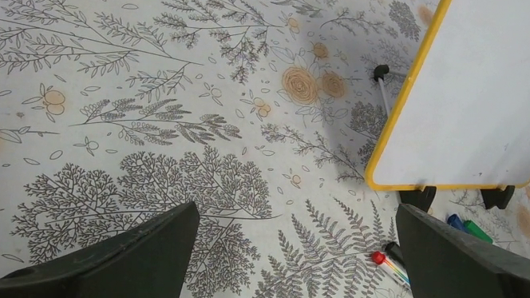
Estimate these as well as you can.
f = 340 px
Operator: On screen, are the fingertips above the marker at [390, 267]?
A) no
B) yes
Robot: B
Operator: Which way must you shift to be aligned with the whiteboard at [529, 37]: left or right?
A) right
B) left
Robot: A
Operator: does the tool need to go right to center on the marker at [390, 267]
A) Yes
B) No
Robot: A
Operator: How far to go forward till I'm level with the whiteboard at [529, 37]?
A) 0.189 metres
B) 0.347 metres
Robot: A
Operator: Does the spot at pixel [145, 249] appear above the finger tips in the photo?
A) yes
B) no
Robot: B
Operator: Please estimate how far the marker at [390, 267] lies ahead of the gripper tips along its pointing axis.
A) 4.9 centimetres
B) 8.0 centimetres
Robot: A
